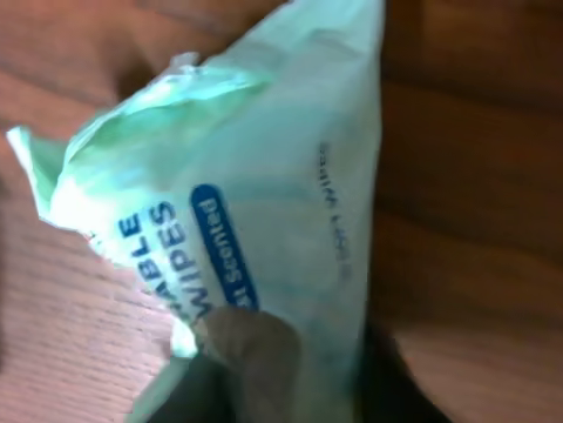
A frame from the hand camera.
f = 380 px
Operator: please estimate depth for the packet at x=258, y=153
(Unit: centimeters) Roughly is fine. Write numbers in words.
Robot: Seven centimetres
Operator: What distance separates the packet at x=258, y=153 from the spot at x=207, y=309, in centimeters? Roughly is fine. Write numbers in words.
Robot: Three centimetres
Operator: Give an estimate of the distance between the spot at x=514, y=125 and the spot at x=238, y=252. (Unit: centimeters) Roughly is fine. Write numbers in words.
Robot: Seven centimetres
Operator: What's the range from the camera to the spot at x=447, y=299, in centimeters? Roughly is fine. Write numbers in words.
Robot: Ten centimetres
